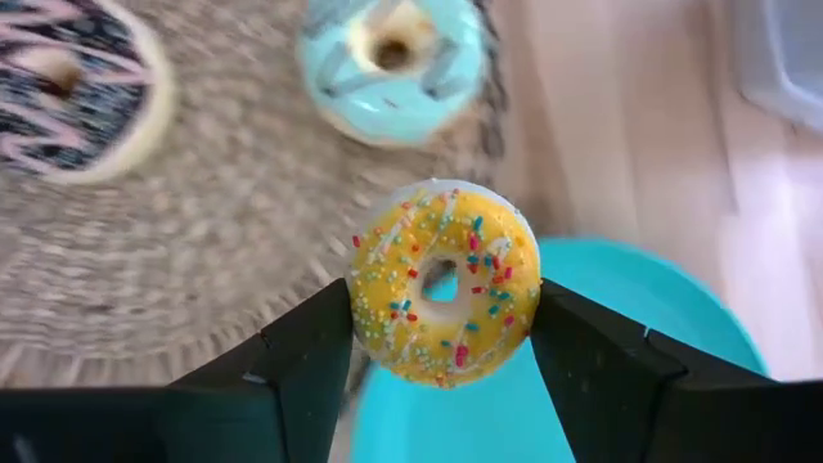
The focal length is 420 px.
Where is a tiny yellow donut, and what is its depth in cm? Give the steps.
Pixel: (444, 220)
Opposite edges: (427, 384), (459, 180)
Size in pixels = √((459 - 427)² + (384 - 180)²) = 206 px
Actual size ≈ 4.7 cm
Distance = focal length × actual size / size in pixels = 420 × 4.7 / 206 = 9.6 cm
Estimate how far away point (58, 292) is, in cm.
19.6
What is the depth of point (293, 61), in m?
0.207
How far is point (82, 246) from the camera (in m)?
0.197
